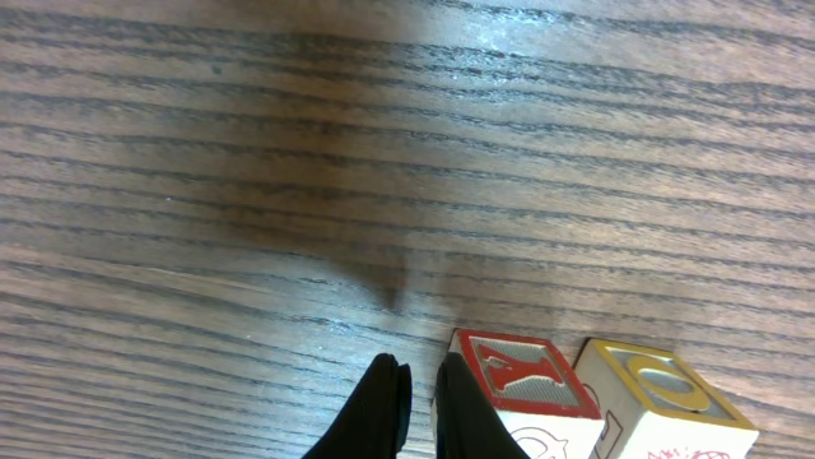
From the current fingertip position, the cube at <671, 420> is reached by moving 6 centimetres right, 1 centimetre down and 1 centimetre back.
